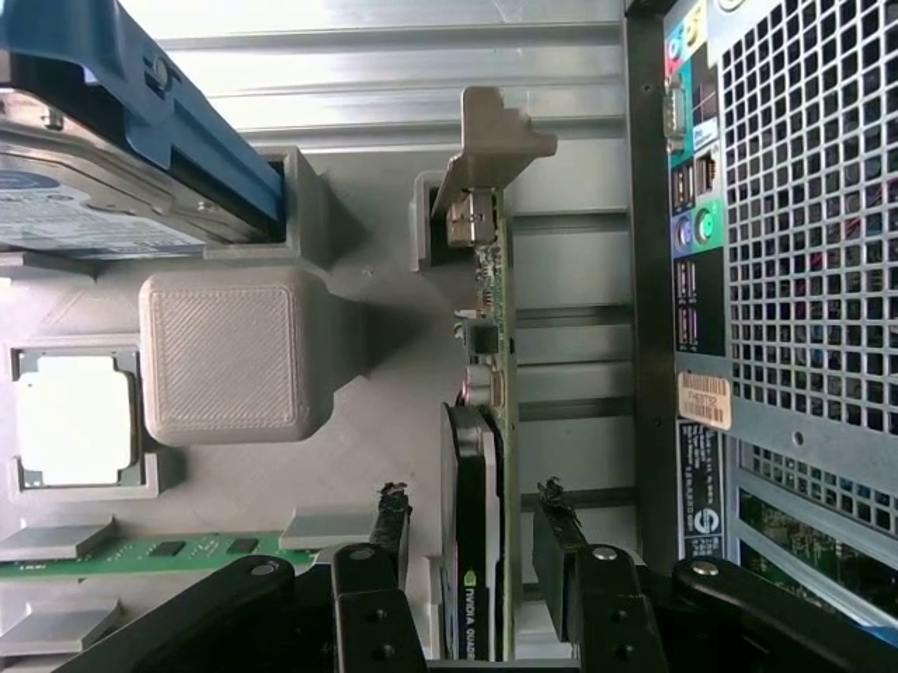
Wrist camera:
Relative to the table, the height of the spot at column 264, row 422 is 0.143 meters.
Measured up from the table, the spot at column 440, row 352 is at 0.000 meters.
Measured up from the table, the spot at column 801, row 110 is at 0.095 meters.
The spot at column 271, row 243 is 0.041 meters above the table.
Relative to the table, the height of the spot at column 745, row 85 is 0.071 meters.
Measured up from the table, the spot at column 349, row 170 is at 0.000 meters.
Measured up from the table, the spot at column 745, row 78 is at 0.072 meters.
